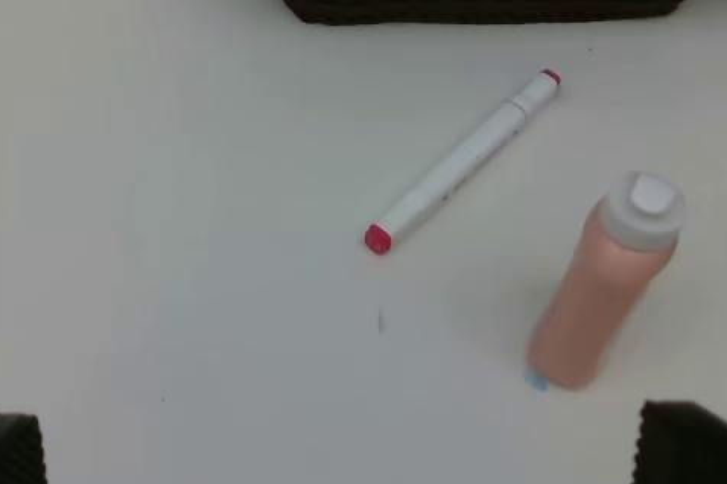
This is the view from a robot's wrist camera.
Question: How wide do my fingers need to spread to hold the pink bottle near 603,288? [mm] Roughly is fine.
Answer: 28 mm

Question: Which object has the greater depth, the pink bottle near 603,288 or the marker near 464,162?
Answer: The marker

